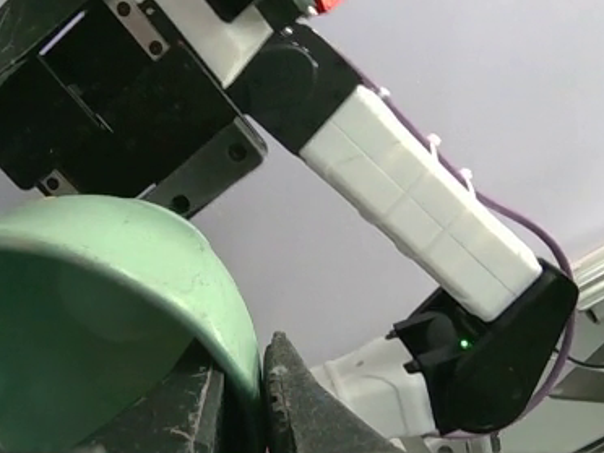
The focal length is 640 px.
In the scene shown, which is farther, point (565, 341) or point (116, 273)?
point (565, 341)

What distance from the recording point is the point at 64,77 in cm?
25.3

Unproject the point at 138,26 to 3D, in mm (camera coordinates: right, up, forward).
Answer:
(-65, 79, 253)

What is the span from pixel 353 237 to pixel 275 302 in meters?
0.12

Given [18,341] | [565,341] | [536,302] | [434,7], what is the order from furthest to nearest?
[434,7]
[565,341]
[536,302]
[18,341]

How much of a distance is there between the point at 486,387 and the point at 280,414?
1.204ft

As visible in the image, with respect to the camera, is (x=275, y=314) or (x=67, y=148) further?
(x=275, y=314)

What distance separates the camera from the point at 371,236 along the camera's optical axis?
0.75 meters

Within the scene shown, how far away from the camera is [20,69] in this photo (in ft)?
0.80

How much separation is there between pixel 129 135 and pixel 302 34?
122 millimetres

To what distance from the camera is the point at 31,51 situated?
0.776 ft

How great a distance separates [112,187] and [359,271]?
20.35 inches

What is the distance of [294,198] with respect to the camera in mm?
704

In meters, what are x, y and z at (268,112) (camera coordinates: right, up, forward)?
(-0.019, 0.062, 0.351)

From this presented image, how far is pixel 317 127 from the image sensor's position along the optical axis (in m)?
0.36

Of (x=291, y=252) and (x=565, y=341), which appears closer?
(x=565, y=341)

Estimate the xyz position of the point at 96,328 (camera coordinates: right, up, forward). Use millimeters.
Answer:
(-55, -27, 165)

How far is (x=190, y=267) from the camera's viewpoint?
4.90 inches

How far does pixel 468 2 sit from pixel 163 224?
1.995ft

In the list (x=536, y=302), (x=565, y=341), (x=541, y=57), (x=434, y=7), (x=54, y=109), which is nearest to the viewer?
(x=54, y=109)

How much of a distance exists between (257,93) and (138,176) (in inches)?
3.81

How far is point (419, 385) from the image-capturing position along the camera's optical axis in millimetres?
431

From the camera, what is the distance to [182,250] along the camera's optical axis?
0.13m
